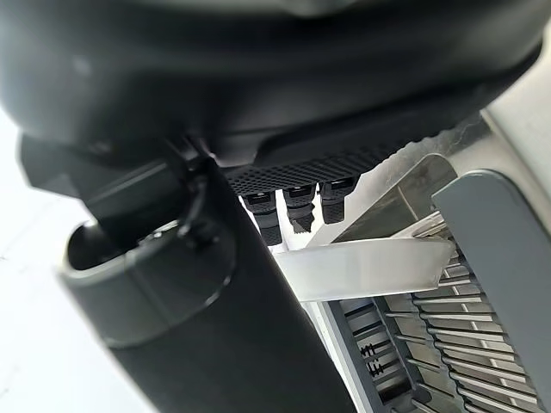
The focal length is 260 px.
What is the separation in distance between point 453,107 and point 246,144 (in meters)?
0.051

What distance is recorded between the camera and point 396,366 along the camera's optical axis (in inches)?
14.86

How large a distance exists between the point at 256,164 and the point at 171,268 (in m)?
0.037

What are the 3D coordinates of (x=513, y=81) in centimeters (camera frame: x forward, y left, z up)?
(6.5, -6.0, 3.4)

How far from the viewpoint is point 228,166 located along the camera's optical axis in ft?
0.231

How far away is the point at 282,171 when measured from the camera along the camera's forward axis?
0.266 feet

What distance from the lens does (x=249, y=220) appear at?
6.4 cm

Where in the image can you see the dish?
[362,268]

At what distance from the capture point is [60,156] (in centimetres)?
4.9

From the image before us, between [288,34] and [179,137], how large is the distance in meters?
0.029

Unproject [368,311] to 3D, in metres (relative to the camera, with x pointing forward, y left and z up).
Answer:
(0.390, -0.141, -0.144)

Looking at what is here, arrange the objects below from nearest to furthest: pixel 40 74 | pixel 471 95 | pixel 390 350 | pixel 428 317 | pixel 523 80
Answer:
1. pixel 40 74
2. pixel 471 95
3. pixel 523 80
4. pixel 428 317
5. pixel 390 350

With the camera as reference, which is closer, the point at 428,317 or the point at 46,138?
the point at 46,138

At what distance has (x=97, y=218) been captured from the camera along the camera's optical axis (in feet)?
0.179

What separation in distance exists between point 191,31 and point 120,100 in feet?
0.056

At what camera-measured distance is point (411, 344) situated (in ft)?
1.112

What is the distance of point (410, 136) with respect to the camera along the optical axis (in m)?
0.070

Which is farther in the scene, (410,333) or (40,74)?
(410,333)
